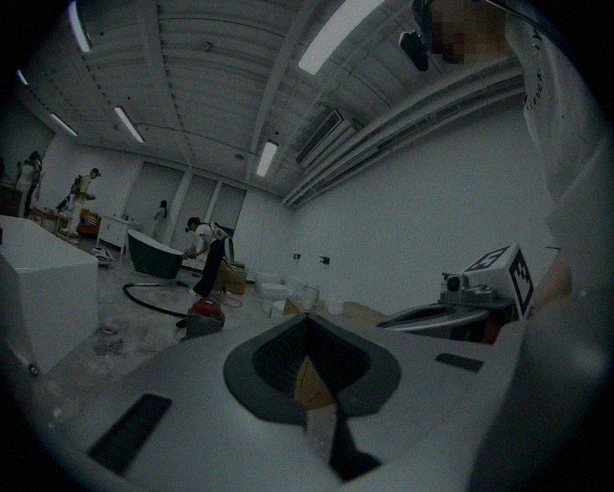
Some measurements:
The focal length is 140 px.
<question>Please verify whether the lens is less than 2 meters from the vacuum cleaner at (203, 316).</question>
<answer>yes</answer>
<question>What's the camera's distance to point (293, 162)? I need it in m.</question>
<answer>around 2.85 meters</answer>
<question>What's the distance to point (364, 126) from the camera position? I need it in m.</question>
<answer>around 1.57 meters</answer>
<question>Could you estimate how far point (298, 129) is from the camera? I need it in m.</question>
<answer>around 1.94 meters</answer>
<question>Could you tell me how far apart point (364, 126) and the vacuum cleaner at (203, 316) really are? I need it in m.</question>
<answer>around 2.72 meters</answer>
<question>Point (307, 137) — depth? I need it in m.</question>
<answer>around 2.10 meters</answer>
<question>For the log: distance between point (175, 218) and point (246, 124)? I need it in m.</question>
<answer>around 3.05 meters</answer>
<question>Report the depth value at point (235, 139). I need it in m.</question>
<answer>around 2.33 meters</answer>
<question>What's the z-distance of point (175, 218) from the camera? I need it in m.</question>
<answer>around 3.09 meters</answer>
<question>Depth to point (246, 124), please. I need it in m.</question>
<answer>around 1.94 meters</answer>
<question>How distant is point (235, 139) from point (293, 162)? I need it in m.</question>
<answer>around 1.27 meters</answer>
